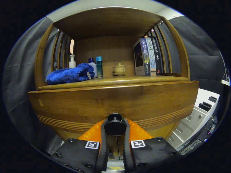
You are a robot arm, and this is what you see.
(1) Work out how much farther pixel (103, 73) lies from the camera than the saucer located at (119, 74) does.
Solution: Pixel (103, 73) is 8.8 cm farther back.
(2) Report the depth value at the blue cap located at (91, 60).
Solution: 46.6 cm or so.
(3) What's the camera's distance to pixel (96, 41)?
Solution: Somewhere near 51.3 cm.
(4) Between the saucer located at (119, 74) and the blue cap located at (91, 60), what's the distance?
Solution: That's roughly 21.1 cm.
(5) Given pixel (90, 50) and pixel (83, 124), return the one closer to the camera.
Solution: Pixel (83, 124).
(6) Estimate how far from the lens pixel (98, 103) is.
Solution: It's roughly 15.8 cm from the lens.
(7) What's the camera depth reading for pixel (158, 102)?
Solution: 16.7 cm.
